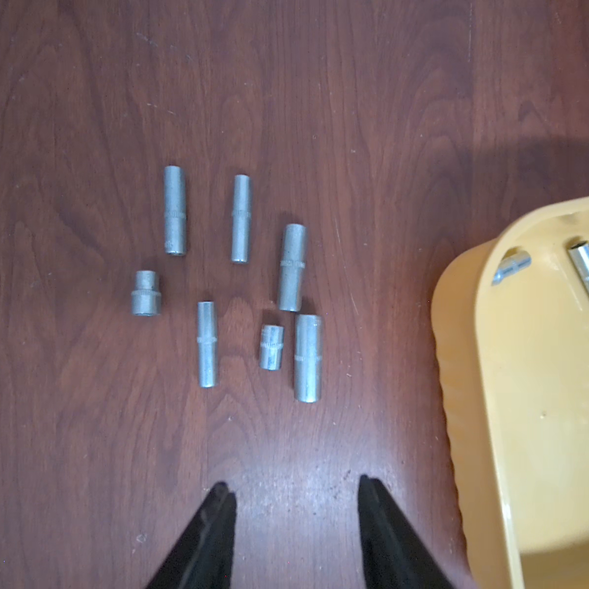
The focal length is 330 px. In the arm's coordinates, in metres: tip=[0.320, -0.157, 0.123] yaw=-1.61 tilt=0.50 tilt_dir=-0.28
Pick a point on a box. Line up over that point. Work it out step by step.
Box: pixel (576, 434)
Spot straight below the gripper: (278, 386)
Offset right in the picture ≈ 0.208 m
Offset up in the picture ≈ -0.036 m
Picture right, in the arm's axes = (cos(yaw), sin(yaw)) = (cos(-1.61), sin(-1.61)) = (-0.039, -0.999)
Picture up, in the arm's axes = (-sin(yaw), cos(yaw)) = (0.999, -0.039)
Move = offset right × picture right + offset up × picture up = 0.208 × (-0.039, -0.999) + (-0.036) × (0.999, -0.039) = (-0.044, -0.206) m
Target = tip + move = (0.320, -0.157) + (-0.044, -0.206) = (0.276, -0.363) m
Length of the move = √((-0.044)² + (-0.206)²) = 0.211 m
Lined up before moving (within 0.02 m)? 0.211 ≥ 0.02, so no
